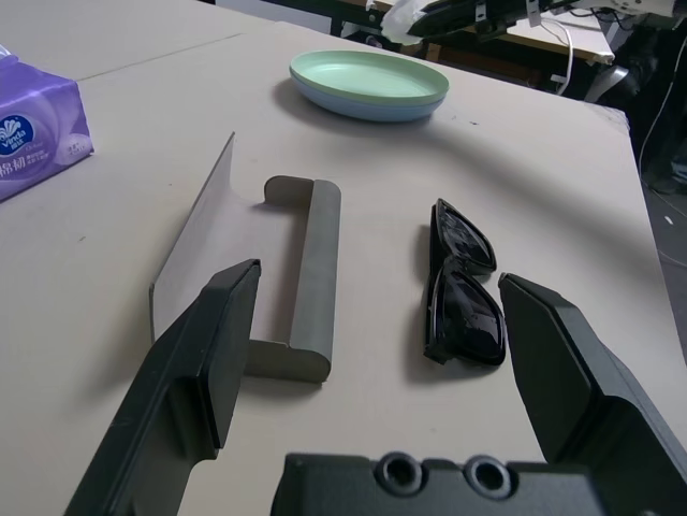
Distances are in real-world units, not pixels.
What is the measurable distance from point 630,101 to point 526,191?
1368 mm

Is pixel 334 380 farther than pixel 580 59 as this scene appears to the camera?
No

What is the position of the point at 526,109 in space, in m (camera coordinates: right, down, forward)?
(0.252, -0.211, 0.577)

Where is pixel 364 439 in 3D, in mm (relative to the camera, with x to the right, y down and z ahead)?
(10, 84, 198)

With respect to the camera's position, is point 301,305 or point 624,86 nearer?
point 301,305

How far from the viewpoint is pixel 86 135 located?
326mm

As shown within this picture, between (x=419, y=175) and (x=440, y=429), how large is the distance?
0.821 ft

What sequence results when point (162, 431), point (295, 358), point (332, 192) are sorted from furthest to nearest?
point (332, 192) → point (295, 358) → point (162, 431)

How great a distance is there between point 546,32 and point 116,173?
106.2cm

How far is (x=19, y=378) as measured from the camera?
19.4 cm

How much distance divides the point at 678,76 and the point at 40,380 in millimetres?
1743

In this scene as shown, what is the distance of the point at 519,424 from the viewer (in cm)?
21.6

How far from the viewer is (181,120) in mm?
409

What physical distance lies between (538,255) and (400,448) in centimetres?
20.4

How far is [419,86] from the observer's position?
54.9cm

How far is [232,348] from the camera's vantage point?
0.098m

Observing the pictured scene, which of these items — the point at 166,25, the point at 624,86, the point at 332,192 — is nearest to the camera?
the point at 332,192

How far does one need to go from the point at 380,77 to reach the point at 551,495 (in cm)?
58.0

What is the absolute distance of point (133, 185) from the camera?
0.319 m

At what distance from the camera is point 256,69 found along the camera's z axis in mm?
544

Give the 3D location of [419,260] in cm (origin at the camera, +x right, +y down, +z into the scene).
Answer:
(5.4, -0.1, 30.2)

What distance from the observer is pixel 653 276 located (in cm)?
32.7
